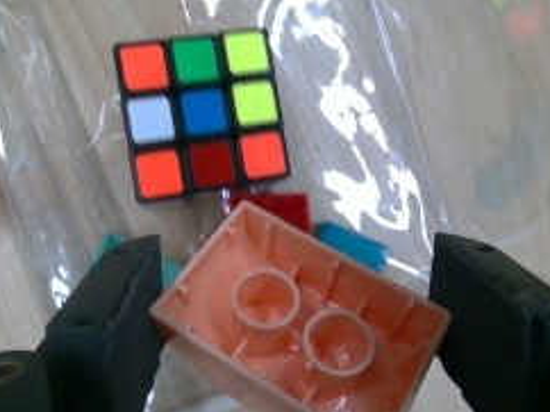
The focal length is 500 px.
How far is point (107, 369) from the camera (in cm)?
6.7
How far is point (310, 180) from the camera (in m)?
0.238
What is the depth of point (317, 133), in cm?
23.9
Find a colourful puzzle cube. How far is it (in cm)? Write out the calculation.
Position in the image: (201, 117)
Endpoints: (126, 125), (277, 101)
Span in pixels = √((277 − 126)² + (125 − 101)²) = 153 px
True span ≈ 5.3 cm
Distance = focal length × true span / span in pixels = 500 × 5.3 / 153 = 17.3 cm
